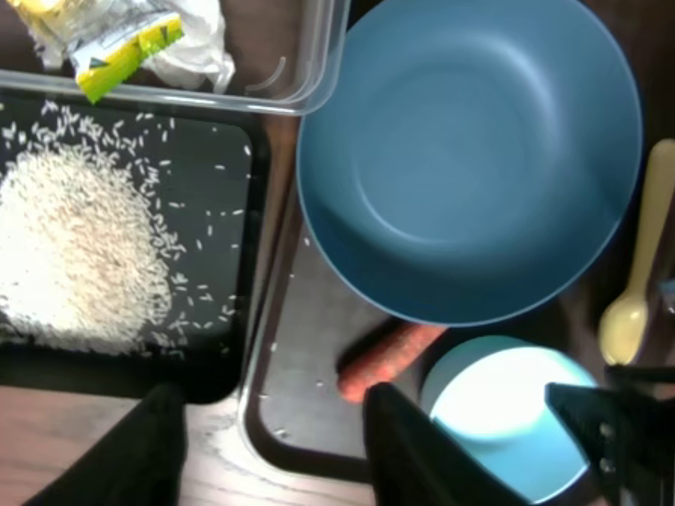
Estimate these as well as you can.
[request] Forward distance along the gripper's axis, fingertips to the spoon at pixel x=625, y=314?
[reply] It's 214 mm.
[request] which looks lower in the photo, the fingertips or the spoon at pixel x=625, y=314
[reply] In the photo, the fingertips appear lower than the spoon at pixel x=625, y=314.
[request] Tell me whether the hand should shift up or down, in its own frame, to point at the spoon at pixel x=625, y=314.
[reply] Go down.
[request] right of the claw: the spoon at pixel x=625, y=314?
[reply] Yep.
